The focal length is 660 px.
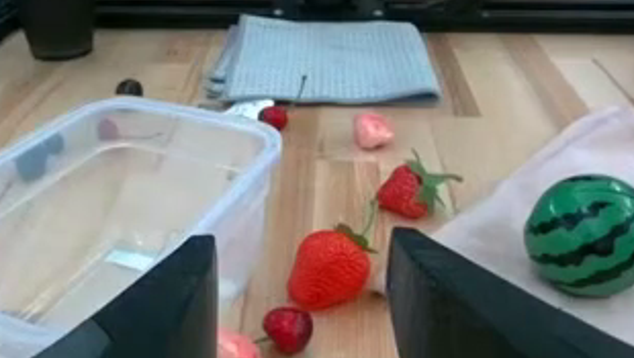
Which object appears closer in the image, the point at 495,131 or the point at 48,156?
the point at 48,156

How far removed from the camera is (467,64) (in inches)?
25.70

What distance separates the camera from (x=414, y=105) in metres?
0.568

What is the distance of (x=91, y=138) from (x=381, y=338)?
0.601 ft

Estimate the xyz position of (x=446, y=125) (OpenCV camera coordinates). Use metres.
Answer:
(0.101, -0.043, 0.539)

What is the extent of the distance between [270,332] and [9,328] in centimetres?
13.3

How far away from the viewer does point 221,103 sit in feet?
1.816

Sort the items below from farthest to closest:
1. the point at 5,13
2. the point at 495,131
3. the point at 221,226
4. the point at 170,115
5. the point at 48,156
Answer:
1. the point at 5,13
2. the point at 495,131
3. the point at 170,115
4. the point at 48,156
5. the point at 221,226

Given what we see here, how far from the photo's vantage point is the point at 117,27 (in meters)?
0.735

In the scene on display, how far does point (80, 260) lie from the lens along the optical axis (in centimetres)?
36.7

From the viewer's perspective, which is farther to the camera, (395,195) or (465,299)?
(395,195)

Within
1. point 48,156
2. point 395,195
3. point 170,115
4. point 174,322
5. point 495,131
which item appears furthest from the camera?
point 495,131

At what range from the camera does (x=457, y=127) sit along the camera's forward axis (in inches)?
21.08

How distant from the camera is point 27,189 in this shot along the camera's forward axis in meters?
0.311

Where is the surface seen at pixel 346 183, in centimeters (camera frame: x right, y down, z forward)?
(1.8, 0.2, 45.4)

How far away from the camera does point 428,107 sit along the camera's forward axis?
0.565 metres

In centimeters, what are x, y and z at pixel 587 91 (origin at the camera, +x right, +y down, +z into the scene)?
(23.4, -7.8, 60.6)

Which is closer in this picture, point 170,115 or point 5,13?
point 170,115

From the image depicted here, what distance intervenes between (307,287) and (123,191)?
0.126 metres

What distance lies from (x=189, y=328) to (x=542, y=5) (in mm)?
778

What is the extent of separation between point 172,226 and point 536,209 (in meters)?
0.199

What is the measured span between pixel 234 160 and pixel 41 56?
376mm

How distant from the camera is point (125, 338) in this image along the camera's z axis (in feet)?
0.223
